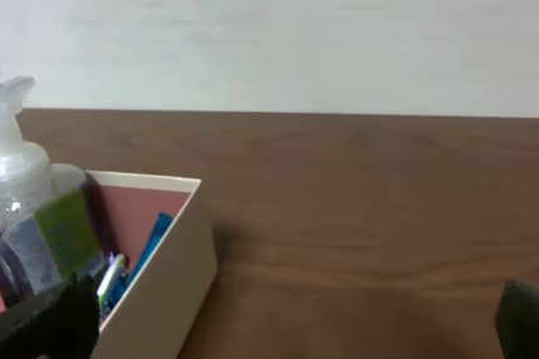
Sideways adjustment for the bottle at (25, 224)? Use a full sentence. Relative to the jaws, the side-to-side position of the bottle at (25, 224) is 174 mm left.
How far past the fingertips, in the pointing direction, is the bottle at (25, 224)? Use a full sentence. The forward offset of the bottle at (25, 224) from the gripper's fingertips along the gripper's axis is 142 mm.
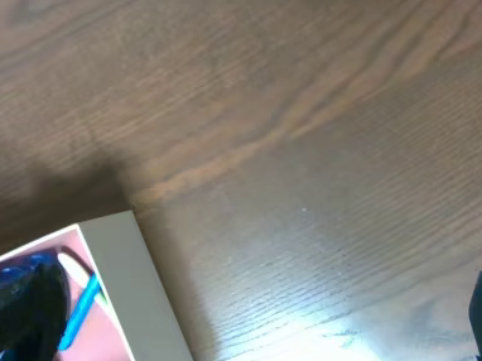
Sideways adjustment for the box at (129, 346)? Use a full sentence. Relative to the jaws, the side-to-side position of the box is 104 mm left.
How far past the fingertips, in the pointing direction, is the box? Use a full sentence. The forward offset of the box from the gripper's fingertips along the gripper's axis is 143 mm.
